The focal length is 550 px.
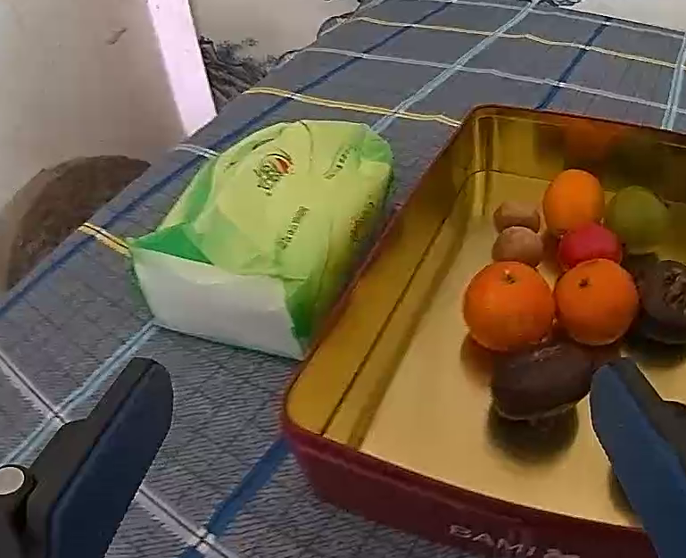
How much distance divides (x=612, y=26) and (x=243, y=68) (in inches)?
26.90

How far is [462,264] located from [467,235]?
1.01 inches

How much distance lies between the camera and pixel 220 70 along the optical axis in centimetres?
100.5

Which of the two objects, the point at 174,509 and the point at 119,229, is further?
the point at 119,229

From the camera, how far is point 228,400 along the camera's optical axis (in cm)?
24.3

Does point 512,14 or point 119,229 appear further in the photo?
point 512,14

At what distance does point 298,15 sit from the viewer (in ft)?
2.819

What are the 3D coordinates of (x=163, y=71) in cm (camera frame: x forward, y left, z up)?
(102.7, 37.4, 41.2)

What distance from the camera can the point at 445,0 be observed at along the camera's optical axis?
0.654m

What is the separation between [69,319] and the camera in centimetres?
29.2

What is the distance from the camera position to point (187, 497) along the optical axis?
0.207m

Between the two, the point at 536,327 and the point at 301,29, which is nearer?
the point at 536,327

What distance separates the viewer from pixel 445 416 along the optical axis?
22.3cm

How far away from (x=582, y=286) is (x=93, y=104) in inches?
36.93

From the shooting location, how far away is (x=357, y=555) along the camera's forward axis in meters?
0.182

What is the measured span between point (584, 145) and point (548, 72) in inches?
7.78

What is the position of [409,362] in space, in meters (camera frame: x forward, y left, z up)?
(0.246, -0.030, -0.038)

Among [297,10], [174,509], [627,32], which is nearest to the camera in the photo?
[174,509]

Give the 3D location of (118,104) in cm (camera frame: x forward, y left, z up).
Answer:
(94.9, 43.5, 32.0)

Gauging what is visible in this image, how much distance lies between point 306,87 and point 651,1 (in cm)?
53.7

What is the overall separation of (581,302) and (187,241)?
0.567 ft

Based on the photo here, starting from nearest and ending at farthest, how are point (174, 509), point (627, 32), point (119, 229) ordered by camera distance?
point (174, 509) → point (119, 229) → point (627, 32)

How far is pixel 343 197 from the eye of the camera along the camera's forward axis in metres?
0.269
